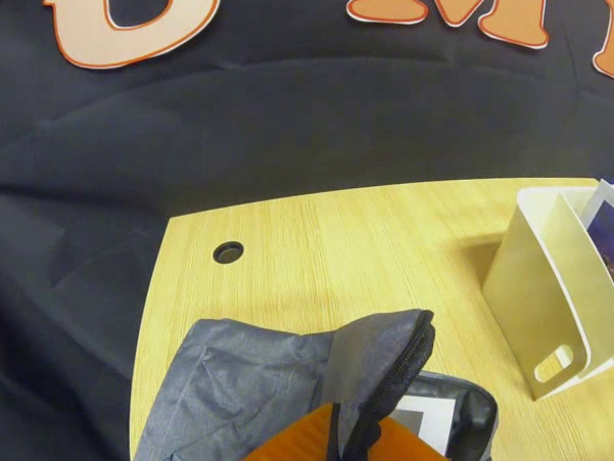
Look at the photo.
The actual distance between the spot at pixel 120,434 and the spot at pixel 509,95 is close to 127.8 centimetres.
The image puts the spot at pixel 150,326 at a depth of 47.7 centimetres.
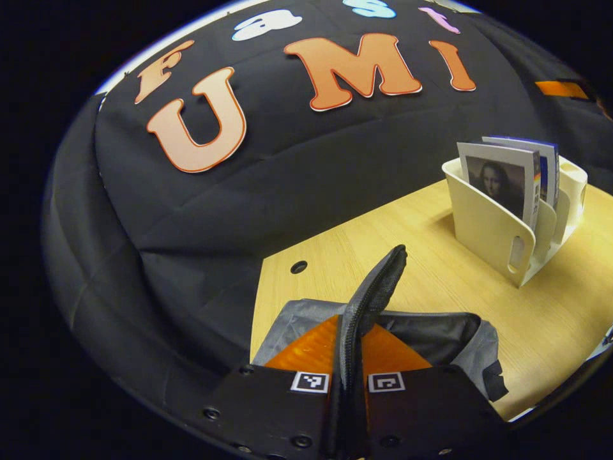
The actual distance between the spot at pixel 283,99 and the spot at pixel 191,315 is close to 96.8 centimetres.
The image puts the spot at pixel 191,315 at a depth of 73.2 centimetres.
